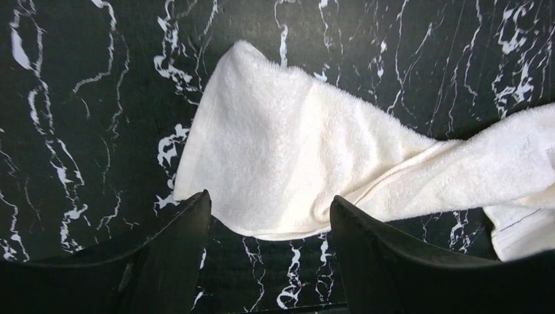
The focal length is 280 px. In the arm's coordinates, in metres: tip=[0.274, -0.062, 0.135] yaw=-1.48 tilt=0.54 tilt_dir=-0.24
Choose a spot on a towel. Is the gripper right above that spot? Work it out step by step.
Towel: pixel (292, 145)
Spot straight below the gripper: (249, 144)
Gap right in the picture ≈ 0.036 m
Gap up in the picture ≈ -0.003 m
Picture right, in the arm's axes = (cos(yaw), sin(yaw)) = (cos(-1.48), sin(-1.48)) = (0.091, -0.996)
Picture up, in the arm's axes = (-sin(yaw), cos(yaw)) = (0.996, 0.091)
Move = gap right × picture right + gap up × picture up = 0.036 × (0.091, -0.996) + (-0.003) × (0.996, 0.091) = (0.000, -0.036) m
New position = tip + move = (0.274, -0.062) + (0.000, -0.036) = (0.274, -0.098) m
Length of the move = √(0.000² + (-0.036)²) = 0.036 m
Lined up (within 0.02 m)? 0.036 ≥ 0.02, so no
